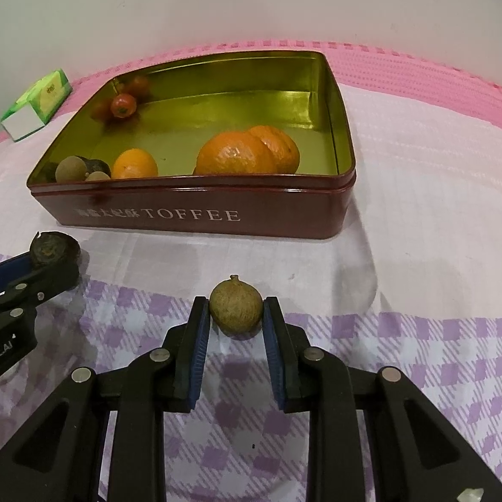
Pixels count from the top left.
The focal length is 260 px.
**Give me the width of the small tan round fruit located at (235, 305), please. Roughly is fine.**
Approximately 2 cm.

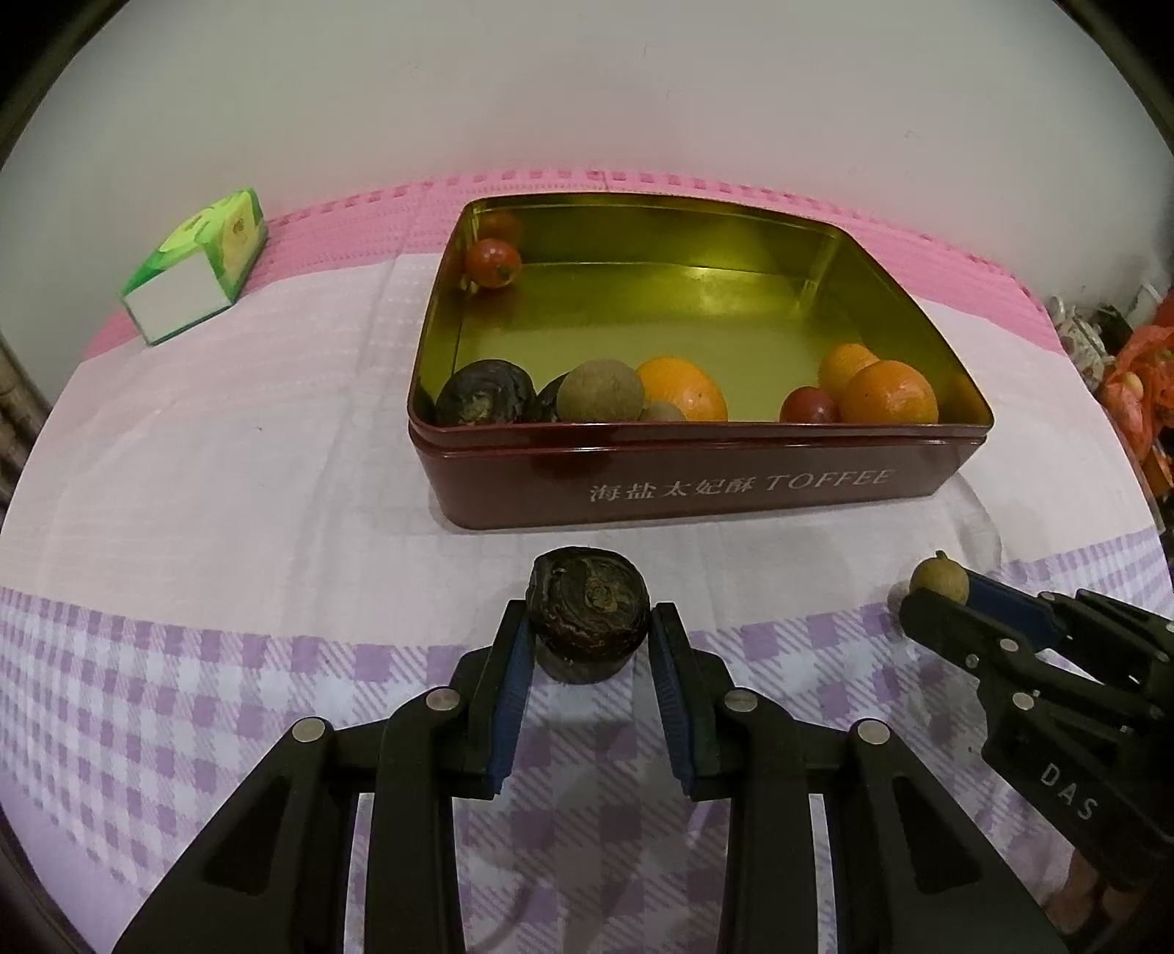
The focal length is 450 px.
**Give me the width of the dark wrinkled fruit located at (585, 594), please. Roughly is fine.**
Approximately 3 cm.

